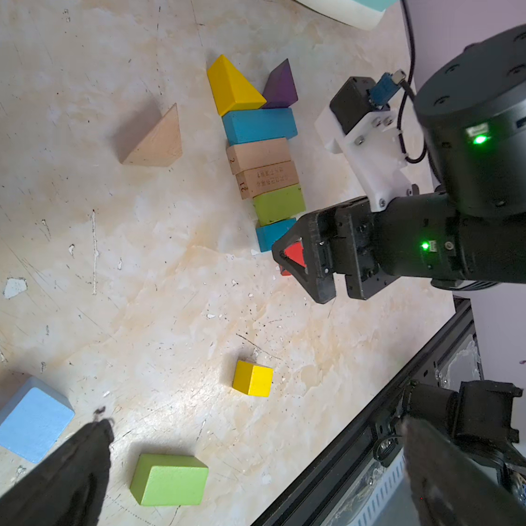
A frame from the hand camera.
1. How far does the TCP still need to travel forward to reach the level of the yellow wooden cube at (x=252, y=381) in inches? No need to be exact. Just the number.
6
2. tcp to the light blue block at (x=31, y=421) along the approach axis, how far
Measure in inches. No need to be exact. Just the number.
2
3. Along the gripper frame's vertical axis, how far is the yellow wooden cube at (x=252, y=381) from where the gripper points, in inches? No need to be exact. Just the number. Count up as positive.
-5
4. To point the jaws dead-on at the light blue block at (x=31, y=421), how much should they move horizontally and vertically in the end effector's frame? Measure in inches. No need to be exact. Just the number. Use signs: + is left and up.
[5, -3]
